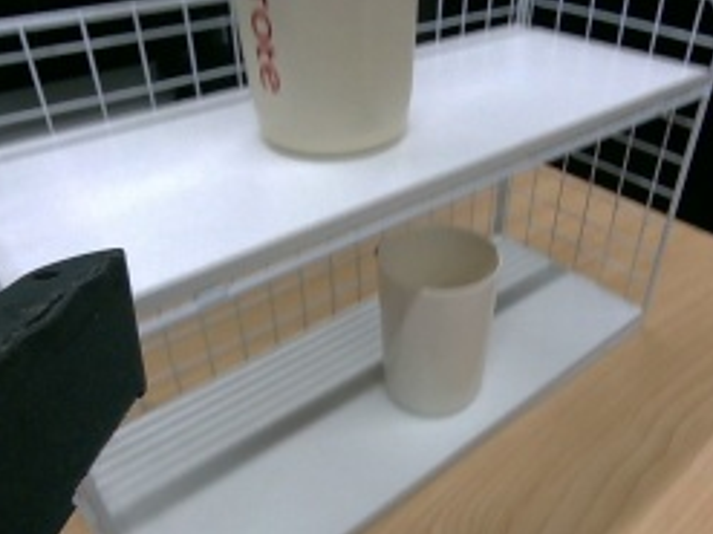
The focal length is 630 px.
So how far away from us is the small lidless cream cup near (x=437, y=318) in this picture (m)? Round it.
0.34
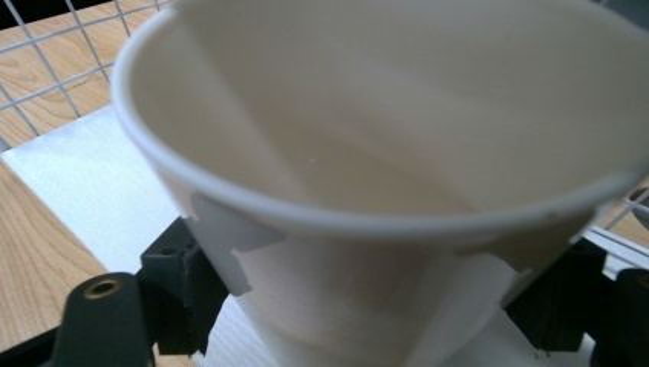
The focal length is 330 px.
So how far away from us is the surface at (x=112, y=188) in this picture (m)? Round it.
0.17
